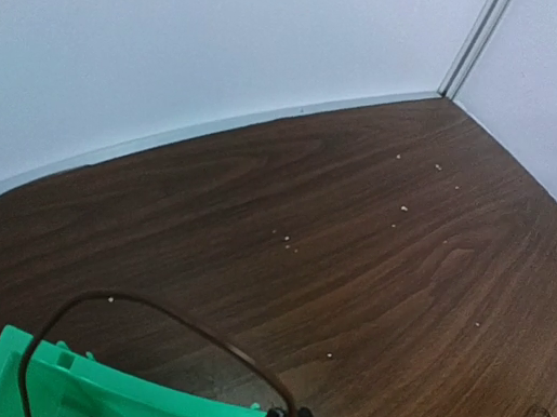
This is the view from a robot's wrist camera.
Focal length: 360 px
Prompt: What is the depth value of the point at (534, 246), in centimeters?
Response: Somewhere near 37.8 cm.

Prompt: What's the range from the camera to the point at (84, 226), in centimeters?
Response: The camera is 25.6 cm from the point at (84, 226).

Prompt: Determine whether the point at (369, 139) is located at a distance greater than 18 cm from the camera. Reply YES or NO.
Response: YES.

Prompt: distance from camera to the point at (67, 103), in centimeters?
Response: It's about 27.4 cm away.

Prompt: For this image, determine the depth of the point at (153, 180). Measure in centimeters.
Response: About 30.3 cm.

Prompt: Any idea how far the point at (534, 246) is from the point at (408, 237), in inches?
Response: 8.1 in or so.

